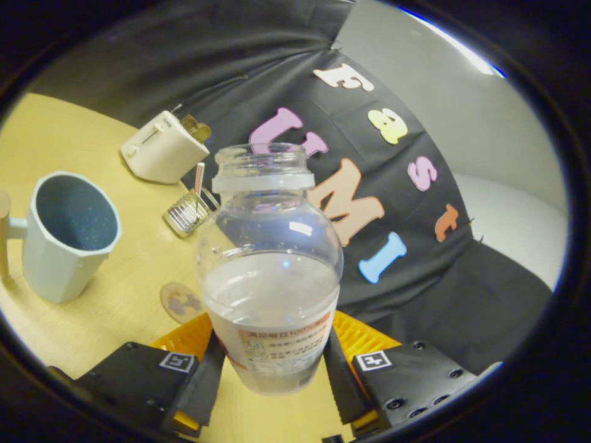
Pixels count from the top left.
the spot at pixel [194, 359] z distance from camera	2.3 inches.
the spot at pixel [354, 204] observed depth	35.0 inches.
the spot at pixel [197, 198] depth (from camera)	14.2 inches.
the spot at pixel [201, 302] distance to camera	10.0 inches.
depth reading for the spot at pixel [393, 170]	37.0 inches.
